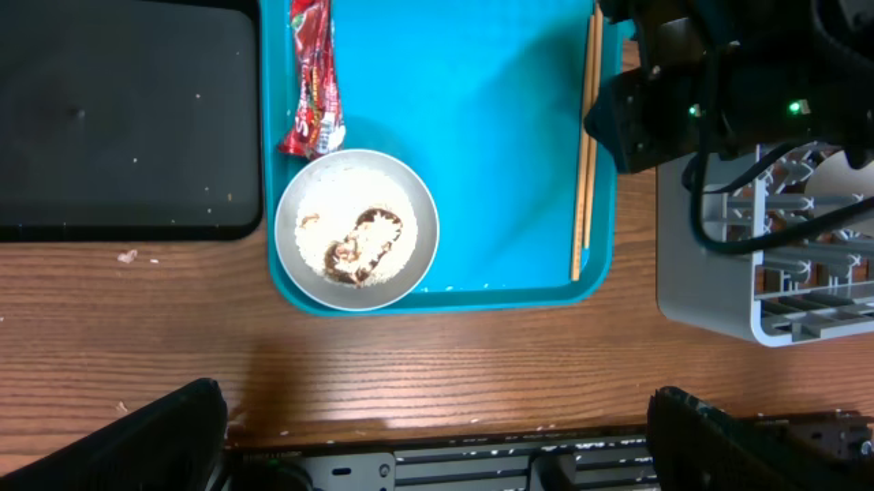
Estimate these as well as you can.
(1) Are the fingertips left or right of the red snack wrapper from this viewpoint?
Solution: Right.
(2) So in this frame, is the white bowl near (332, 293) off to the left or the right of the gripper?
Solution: Left.
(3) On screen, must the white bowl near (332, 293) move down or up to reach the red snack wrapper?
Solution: Up.
